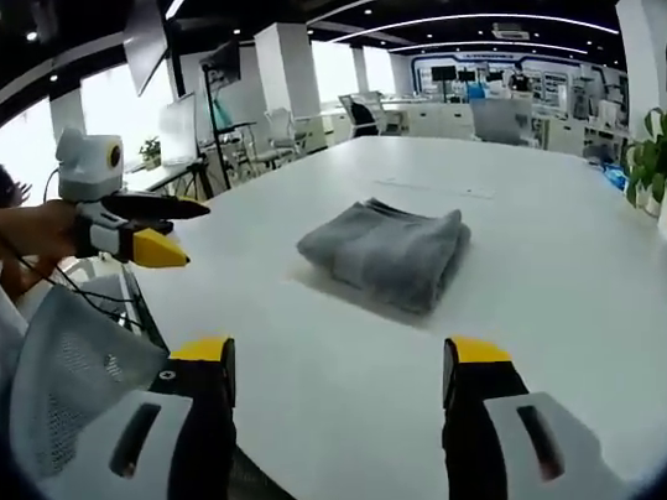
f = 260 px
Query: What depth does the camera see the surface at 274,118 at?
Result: About 3.27 m
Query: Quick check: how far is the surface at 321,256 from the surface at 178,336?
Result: About 0.22 m
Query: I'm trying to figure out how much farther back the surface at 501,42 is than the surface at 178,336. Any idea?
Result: About 3.60 m
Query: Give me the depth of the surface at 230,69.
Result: About 1.49 m
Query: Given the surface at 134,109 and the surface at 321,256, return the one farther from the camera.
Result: The surface at 134,109
